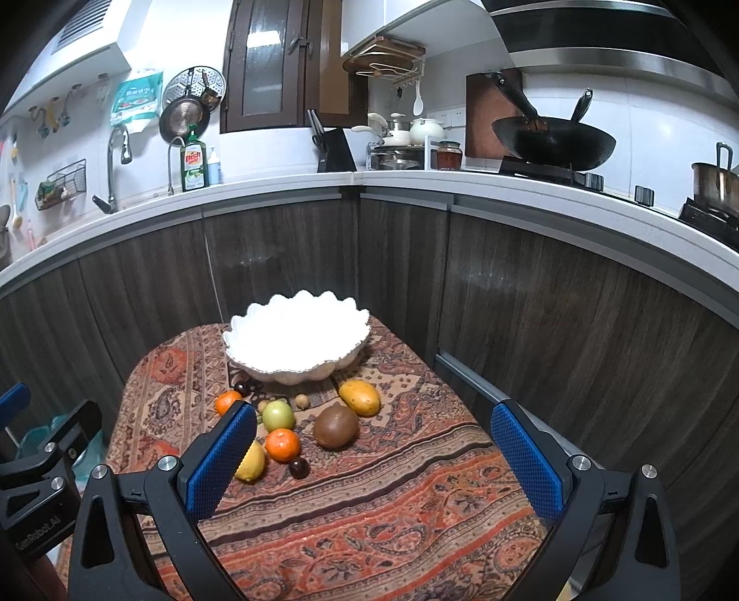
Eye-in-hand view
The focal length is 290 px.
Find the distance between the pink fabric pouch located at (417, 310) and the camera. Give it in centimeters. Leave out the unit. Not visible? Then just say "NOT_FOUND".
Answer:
NOT_FOUND
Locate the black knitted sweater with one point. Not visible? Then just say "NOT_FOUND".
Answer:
NOT_FOUND
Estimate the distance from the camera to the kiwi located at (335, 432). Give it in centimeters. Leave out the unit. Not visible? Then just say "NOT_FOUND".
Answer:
34.0
